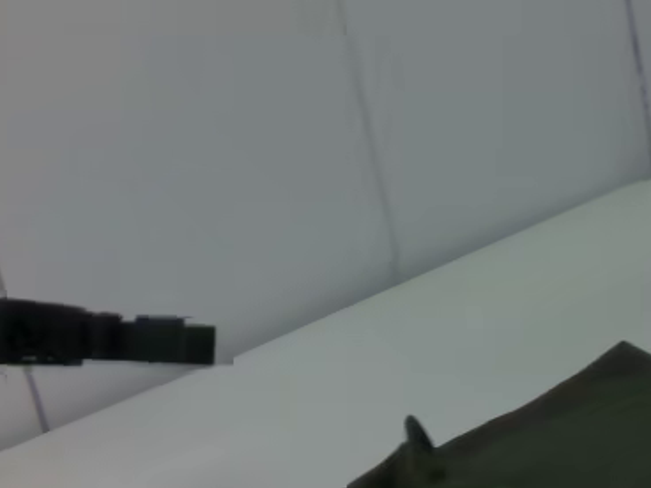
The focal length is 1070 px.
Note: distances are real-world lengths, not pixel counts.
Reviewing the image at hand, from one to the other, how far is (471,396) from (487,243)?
17.26 inches

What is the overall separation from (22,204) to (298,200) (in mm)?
261

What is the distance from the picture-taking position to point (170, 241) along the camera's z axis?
36.92 inches

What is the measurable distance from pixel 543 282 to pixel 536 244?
5.57 inches

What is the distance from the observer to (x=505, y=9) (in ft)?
3.757

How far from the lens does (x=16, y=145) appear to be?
0.860m

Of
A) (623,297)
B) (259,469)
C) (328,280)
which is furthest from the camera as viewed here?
(328,280)

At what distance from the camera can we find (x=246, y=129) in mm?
976

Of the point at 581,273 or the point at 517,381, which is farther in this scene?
the point at 581,273

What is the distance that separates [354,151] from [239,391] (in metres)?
0.301

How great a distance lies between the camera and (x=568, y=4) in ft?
3.909

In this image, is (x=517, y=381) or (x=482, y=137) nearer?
(x=517, y=381)

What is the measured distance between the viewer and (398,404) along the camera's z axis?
0.740 metres

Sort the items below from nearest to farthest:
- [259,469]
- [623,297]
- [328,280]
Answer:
[259,469]
[623,297]
[328,280]

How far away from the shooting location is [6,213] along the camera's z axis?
2.816 feet

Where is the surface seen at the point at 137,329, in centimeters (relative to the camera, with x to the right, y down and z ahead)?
(-9.0, 4.1, 51.6)

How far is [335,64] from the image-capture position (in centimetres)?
103.0

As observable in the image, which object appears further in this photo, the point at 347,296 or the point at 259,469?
the point at 347,296

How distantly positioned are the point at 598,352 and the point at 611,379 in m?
0.055

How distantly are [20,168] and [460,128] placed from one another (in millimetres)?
466

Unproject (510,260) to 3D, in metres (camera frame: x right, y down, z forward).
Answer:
(0.181, 0.017, 1.046)

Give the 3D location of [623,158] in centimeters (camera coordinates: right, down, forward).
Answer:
(35.0, -10.1, 125.1)

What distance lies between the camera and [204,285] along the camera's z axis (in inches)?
37.74
